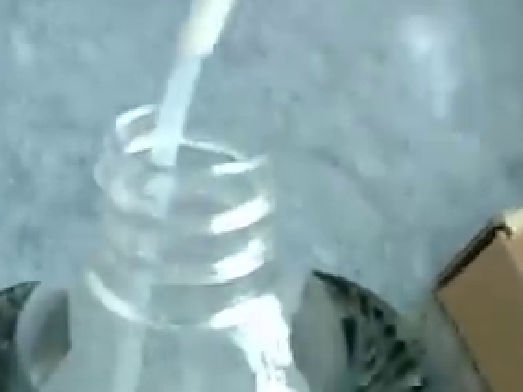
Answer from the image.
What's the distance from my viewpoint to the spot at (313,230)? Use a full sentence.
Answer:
From the lens, the spot at (313,230) is about 0.256 metres away.
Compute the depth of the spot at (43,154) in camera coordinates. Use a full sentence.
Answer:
The spot at (43,154) is at a depth of 0.245 metres.
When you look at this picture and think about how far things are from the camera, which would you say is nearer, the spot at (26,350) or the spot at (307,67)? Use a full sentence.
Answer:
The spot at (26,350) and the spot at (307,67) differ in depth, and the closer of them is the spot at (26,350).
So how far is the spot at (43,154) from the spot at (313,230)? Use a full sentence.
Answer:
The distance from the spot at (43,154) to the spot at (313,230) is 0.085 metres.
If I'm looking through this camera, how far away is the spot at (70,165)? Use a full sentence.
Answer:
The range from the camera to the spot at (70,165) is 0.246 metres.
